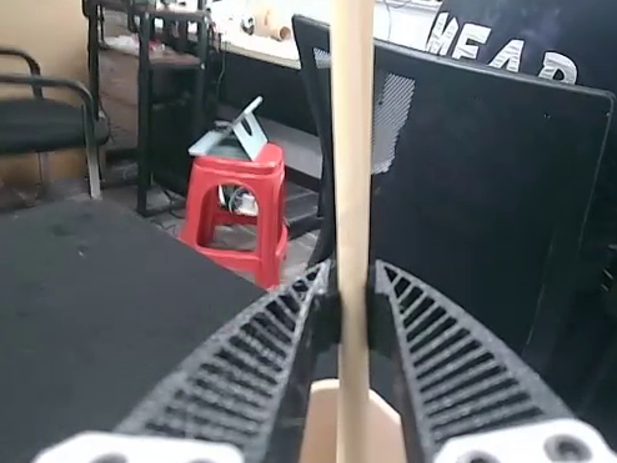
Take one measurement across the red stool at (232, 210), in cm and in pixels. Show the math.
Real size ≈ 21.7 cm
Opposite edges: (187, 203), (282, 218)
Apparent size = √((282 − 187)² + (218 − 203)²) = 96 px
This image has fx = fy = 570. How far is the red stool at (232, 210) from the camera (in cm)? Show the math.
Depth = focal length × real size / apparent size = 570 × 21.7 / 96 = 128.8 cm
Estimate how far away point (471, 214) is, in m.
0.639
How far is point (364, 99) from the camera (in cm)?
11.8
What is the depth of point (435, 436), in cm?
8.1
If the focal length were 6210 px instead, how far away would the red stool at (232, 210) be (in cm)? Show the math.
Depth = focal length × real size / apparent size = 6210 × 21.7 / 96 = 1403.7 cm
